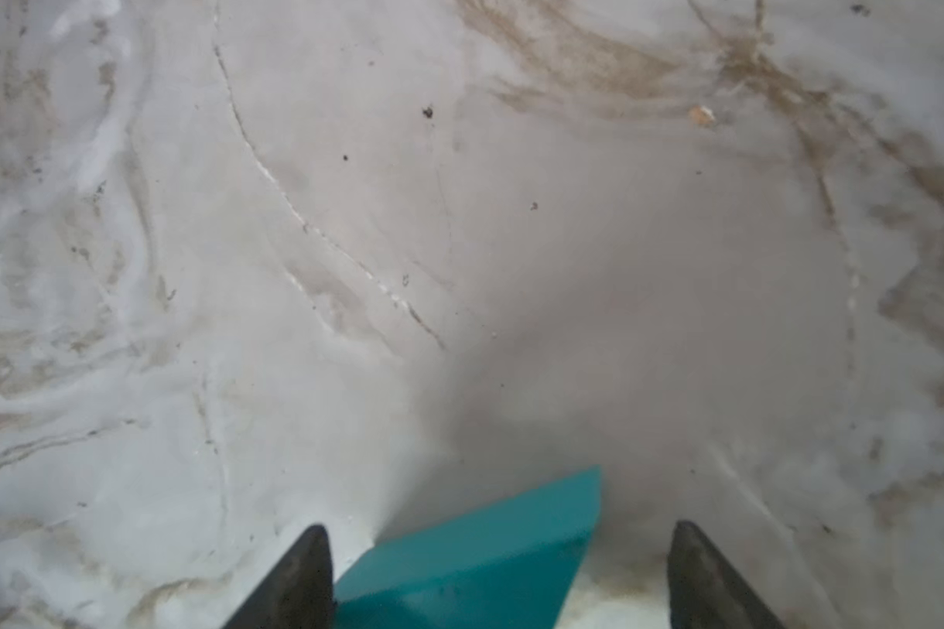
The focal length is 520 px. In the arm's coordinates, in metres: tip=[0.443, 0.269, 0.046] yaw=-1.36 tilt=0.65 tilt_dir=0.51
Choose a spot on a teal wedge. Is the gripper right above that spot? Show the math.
Teal wedge: at (470, 599)
Going straight down, the gripper lands at: (506, 554)
Error right in the image ≈ -0.005 m
Error up in the image ≈ -0.004 m
Image right, in the arm's axes = (cos(yaw), sin(yaw)) = (cos(-1.36), sin(-1.36)) = (0.209, -0.978)
Image up, in the arm's axes = (-sin(yaw), cos(yaw)) = (0.978, 0.209)
Move = error right × image right + error up × image up = -0.005 × (0.209, -0.978) + (-0.004) × (0.978, 0.209) = (-0.005, 0.004) m
Goal = tip + move = (0.443, 0.269) + (-0.005, 0.004) = (0.438, 0.273) m
Distance to move = √((-0.005)² + 0.004²) = 0.006 m
Lined up (within 0.02 m)? 0.006 < 0.02, so yes
